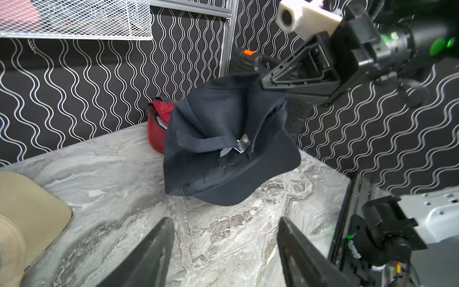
### What's the forward offset of the small silver metal buckle from the fingertips along the tool axis (metres)? No need to be exact.
0.13 metres

### How far away from the fingertips is the dark strap at x=198, y=146 (metres)? No need to be exact.
0.14 metres

### can u tell if the small silver metal buckle is left or right of gripper
right

